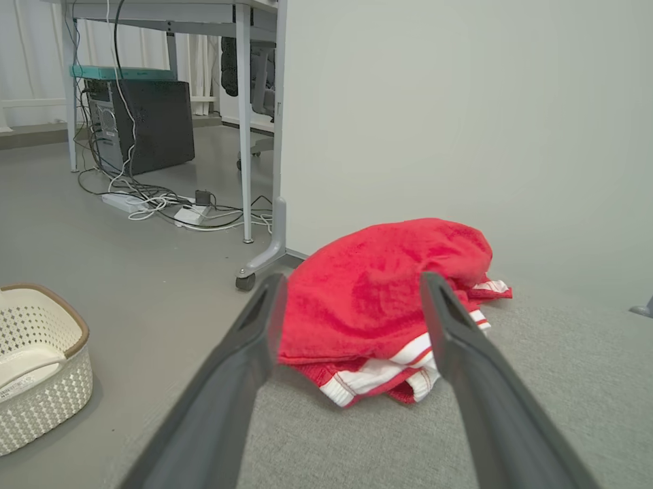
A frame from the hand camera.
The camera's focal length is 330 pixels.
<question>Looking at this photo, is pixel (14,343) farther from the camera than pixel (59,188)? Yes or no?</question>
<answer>No</answer>
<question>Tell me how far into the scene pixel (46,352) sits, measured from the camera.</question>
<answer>About 699 millimetres</answer>
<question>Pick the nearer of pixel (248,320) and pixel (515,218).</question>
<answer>Pixel (248,320)</answer>
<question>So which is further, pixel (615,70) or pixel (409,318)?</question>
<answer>Pixel (615,70)</answer>
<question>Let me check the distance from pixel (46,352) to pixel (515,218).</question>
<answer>About 1027 millimetres</answer>
